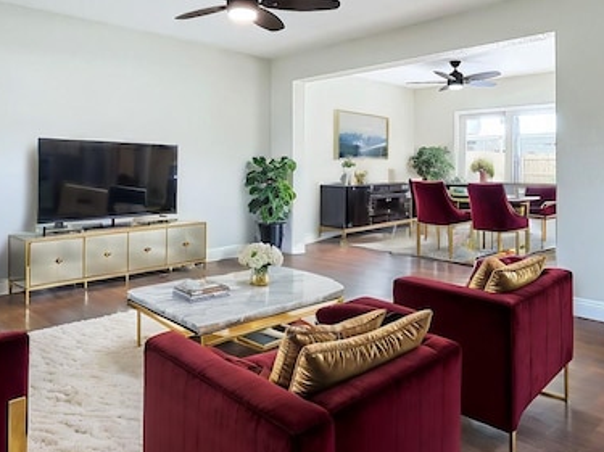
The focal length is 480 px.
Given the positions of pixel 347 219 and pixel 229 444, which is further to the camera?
pixel 347 219

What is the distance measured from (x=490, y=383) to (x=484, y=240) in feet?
16.9

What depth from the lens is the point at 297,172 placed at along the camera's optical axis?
6790mm

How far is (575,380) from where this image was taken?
275cm

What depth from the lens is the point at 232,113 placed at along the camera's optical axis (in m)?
6.44

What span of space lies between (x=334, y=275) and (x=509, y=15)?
125 inches

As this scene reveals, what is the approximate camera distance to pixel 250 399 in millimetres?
1175

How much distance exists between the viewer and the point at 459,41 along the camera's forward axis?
456cm

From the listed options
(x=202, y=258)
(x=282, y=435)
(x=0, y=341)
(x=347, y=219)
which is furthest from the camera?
(x=347, y=219)

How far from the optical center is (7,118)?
15.7ft

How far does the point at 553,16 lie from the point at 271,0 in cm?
245

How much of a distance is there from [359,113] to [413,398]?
24.8 ft

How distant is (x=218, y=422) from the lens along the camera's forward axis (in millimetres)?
1257

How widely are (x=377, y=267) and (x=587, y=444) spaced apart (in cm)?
366

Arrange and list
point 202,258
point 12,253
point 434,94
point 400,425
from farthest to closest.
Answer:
point 434,94
point 202,258
point 12,253
point 400,425

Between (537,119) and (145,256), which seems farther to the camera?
(537,119)

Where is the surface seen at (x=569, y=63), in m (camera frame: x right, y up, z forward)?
(2.26, 1.37, 3.78)

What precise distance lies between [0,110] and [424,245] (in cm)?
544

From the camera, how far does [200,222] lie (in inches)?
227

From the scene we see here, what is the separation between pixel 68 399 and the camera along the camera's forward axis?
8.84 ft

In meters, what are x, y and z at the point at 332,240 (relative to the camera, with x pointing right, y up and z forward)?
(0.53, -0.22, 7.85)

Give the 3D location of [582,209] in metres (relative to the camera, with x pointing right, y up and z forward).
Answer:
(2.35, 0.14, 3.82)
